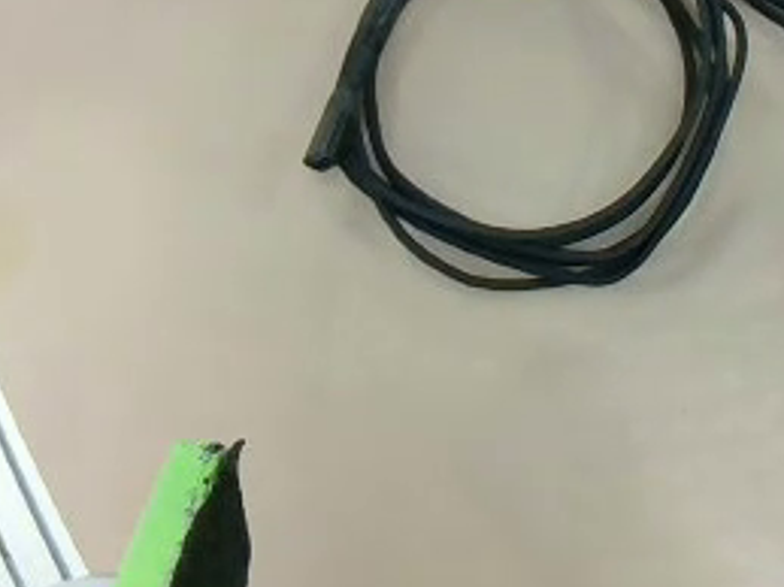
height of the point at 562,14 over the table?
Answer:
0.0 in.
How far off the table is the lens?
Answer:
15.9 in.
